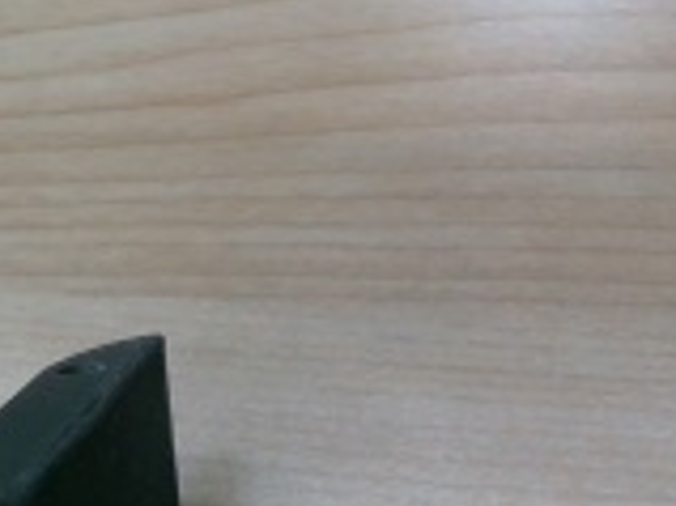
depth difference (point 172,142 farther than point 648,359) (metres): 0.027
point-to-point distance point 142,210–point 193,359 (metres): 0.025
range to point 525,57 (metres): 0.139
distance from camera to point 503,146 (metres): 0.130
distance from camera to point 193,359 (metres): 0.116
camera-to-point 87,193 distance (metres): 0.132
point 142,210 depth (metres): 0.130
